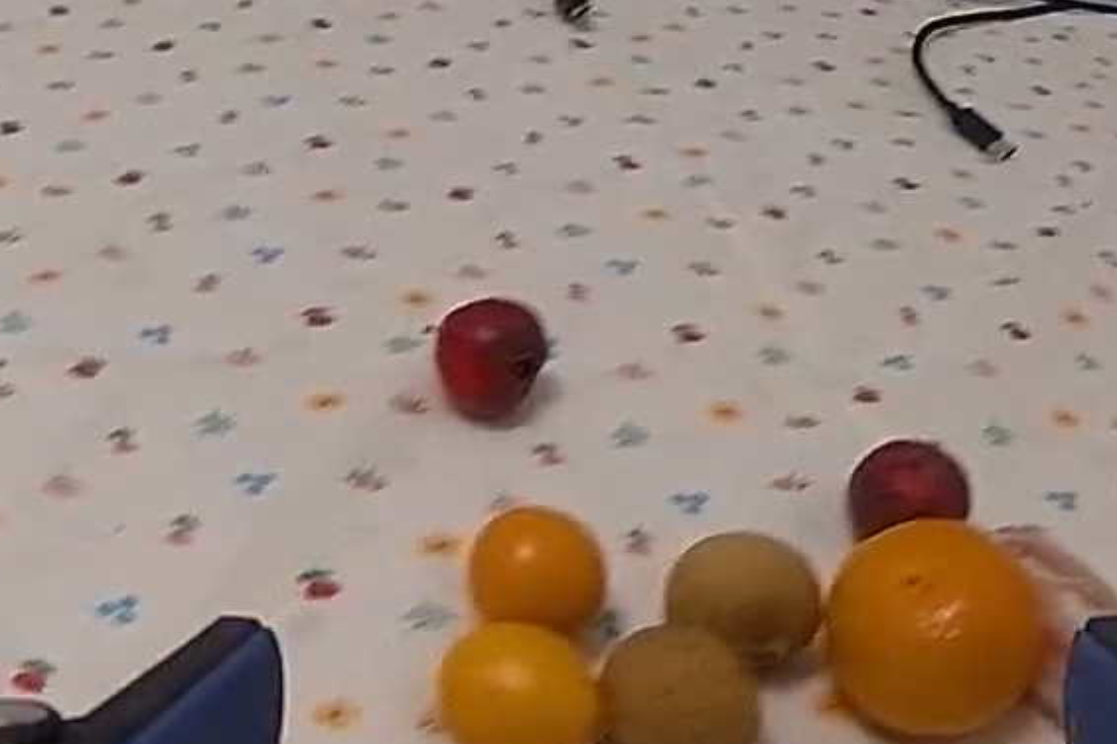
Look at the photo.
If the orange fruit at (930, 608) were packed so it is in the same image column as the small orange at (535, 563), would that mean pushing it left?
yes
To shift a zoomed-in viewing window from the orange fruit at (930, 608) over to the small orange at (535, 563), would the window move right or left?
left
